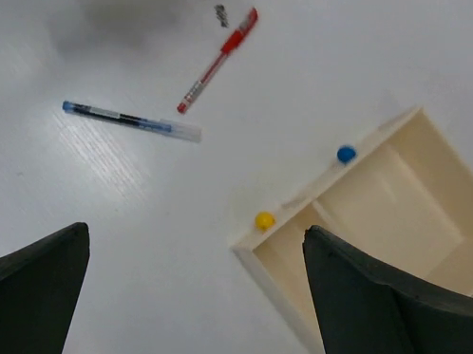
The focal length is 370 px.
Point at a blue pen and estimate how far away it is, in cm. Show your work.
Position in the image: (166, 127)
Endpoints: (62, 105), (201, 135)
Apparent span = sqrt((201 - 62)^2 + (135 - 105)^2) = 142 px
Actual span ≈ 14.3 cm
Distance from the camera = focal length * actual span / apparent span = 370 * 14.3 / 142 = 37.3 cm
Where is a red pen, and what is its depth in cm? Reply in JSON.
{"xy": [240, 34], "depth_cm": 41.3}
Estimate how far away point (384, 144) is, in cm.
42.2
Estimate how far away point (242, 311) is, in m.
0.375
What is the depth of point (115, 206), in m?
0.371
